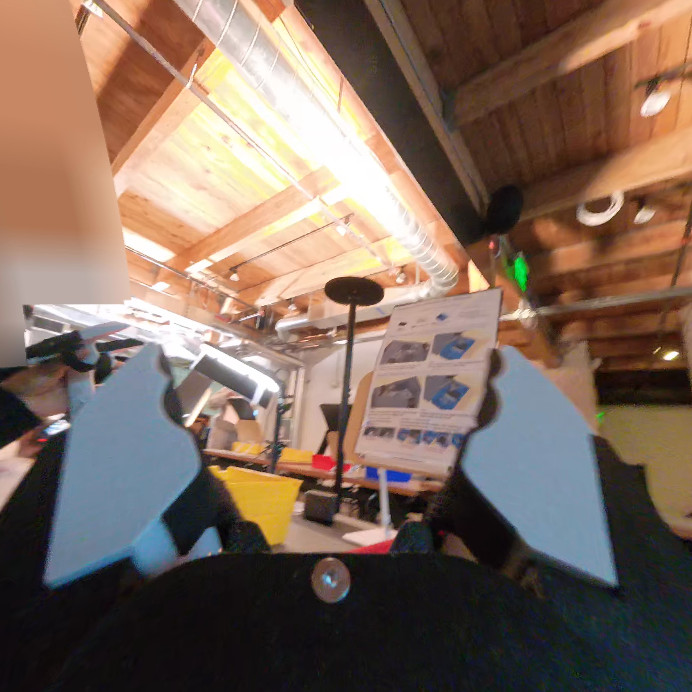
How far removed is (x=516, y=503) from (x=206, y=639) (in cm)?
5.8

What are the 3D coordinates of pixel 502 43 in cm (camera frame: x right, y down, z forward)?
(97.9, -191.3, 218.3)

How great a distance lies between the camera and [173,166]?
330.1cm

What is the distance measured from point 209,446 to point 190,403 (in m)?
2.463

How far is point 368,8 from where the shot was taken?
1.651 meters

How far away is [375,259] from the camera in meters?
4.096

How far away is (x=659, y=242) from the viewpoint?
354.3 cm

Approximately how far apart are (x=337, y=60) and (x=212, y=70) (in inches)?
48.86

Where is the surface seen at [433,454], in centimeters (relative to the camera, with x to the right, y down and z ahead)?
(16.5, 20.9, 63.5)

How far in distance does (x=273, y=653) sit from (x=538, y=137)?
355.3 cm

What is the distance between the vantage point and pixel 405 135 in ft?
6.018

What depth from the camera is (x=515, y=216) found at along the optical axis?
285.9 cm

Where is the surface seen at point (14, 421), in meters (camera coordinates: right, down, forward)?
(-0.412, 0.094, 0.386)

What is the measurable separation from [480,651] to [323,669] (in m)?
0.021

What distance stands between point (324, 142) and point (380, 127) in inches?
21.60

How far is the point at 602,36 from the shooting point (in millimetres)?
1900

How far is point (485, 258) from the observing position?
292.8 centimetres

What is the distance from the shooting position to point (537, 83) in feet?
6.975
